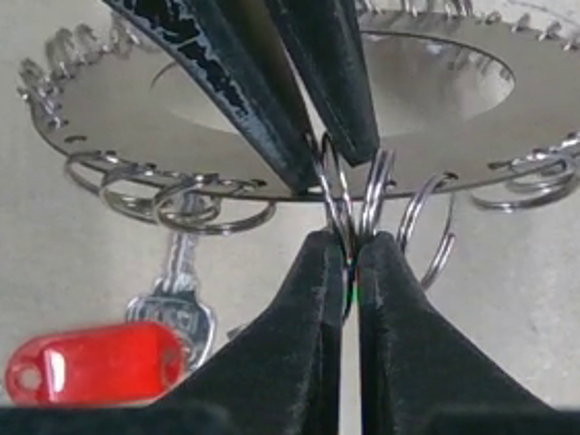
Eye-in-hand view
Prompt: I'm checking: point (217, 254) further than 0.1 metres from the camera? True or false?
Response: True.

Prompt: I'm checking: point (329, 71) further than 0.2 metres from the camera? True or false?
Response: False.

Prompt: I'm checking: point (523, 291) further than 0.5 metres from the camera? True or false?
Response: False.

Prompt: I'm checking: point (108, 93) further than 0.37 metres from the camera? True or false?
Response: False.

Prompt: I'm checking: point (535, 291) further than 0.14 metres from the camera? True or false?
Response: True.

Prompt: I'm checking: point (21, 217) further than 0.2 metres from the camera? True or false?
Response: True.

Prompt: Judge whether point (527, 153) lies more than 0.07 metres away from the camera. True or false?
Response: True.

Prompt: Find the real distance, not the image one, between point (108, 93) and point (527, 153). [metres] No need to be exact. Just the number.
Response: 0.09

